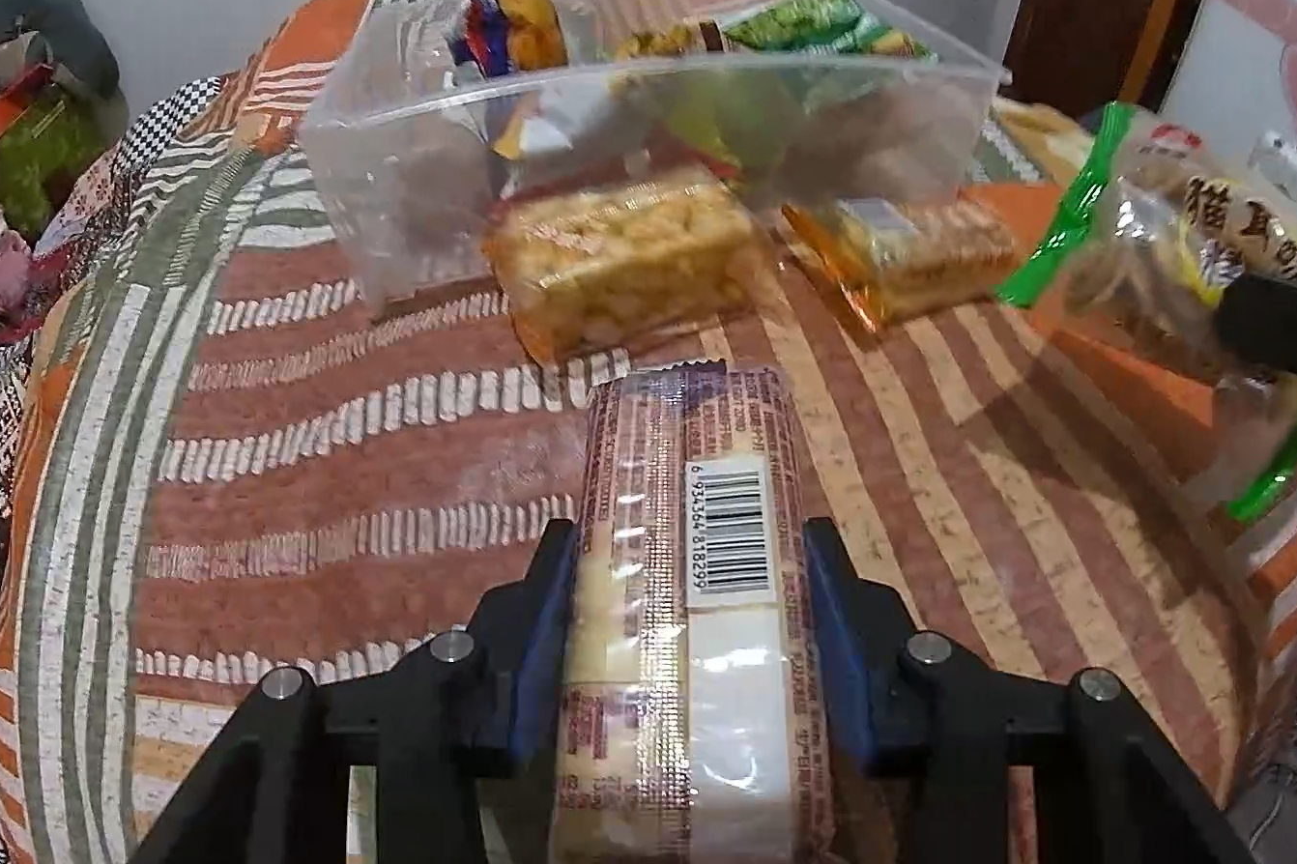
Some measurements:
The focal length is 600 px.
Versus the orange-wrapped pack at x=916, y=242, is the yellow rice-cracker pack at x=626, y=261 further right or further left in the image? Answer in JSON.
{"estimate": "left"}
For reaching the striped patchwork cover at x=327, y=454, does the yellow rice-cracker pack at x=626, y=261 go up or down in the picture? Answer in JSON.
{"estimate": "down"}
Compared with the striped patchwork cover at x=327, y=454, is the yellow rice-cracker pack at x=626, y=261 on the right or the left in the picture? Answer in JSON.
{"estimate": "right"}
